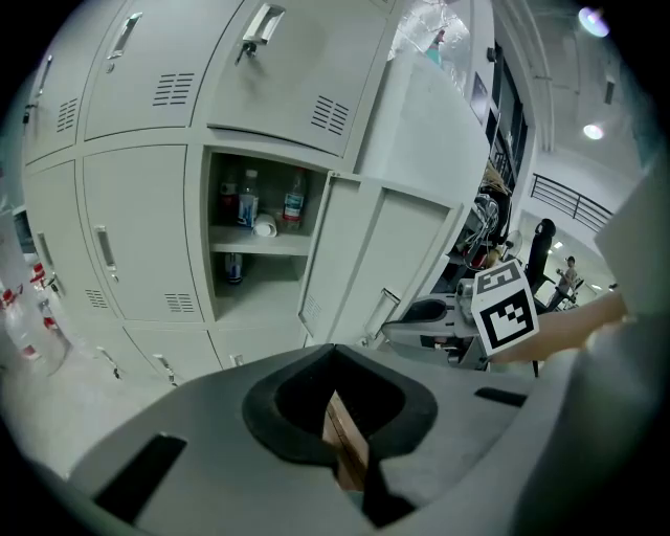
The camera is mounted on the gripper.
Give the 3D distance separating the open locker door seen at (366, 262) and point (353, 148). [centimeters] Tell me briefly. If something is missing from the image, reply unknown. They're about 24.1 centimeters apart.
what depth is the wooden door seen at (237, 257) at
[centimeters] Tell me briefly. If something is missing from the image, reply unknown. unknown
